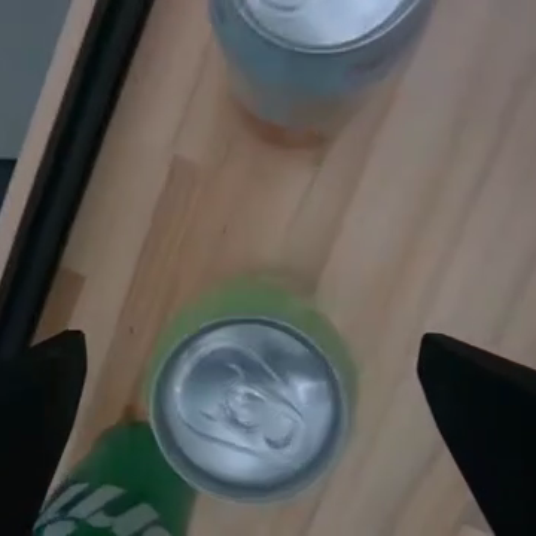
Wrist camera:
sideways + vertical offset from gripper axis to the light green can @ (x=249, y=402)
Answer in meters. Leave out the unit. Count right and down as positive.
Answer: [-0.001, 0.020]
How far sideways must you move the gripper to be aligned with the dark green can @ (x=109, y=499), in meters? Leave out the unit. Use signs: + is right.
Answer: -0.049
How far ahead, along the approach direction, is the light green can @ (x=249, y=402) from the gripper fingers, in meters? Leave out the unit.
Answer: 0.011
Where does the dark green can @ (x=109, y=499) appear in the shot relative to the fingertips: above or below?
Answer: Below
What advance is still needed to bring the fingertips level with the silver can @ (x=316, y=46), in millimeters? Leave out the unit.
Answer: 47
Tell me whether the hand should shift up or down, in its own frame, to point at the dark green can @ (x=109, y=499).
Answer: down
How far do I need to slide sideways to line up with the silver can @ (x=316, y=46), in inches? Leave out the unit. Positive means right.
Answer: 0.7
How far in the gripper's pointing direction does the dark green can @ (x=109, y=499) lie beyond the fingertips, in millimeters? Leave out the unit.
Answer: 41
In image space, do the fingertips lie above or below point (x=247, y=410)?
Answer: Above
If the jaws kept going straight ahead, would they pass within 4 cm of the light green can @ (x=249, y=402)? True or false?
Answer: True
